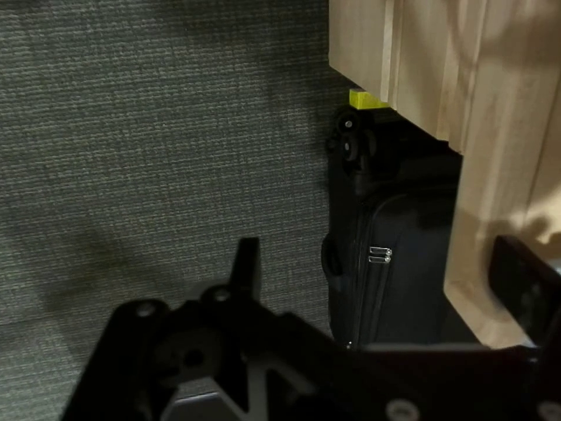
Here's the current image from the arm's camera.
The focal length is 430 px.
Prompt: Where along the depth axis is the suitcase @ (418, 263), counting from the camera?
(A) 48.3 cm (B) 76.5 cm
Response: B

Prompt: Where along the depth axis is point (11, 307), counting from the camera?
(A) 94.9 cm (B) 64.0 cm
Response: A

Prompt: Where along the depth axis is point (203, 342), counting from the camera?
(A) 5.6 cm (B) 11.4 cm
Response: B

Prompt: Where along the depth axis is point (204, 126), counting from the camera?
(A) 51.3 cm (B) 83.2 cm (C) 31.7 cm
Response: B

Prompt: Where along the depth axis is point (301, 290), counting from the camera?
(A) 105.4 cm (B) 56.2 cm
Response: A

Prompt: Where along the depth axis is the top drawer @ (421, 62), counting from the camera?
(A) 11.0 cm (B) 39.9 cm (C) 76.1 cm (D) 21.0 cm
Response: B

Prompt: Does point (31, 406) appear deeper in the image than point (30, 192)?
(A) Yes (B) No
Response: A

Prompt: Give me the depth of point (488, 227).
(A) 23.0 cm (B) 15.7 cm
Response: B

